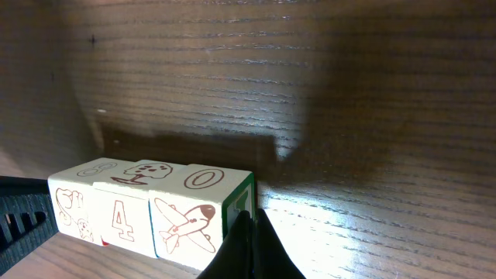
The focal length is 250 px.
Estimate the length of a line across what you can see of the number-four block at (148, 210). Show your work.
Real span ≈ 4.0 cm
Edge pixels: (143, 253), (155, 161)
Span in the image = sqrt((155 - 143)^2 + (253 - 161)^2) = 93 px
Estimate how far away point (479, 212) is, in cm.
8.5
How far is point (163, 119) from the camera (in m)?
0.119
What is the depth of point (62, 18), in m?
0.126
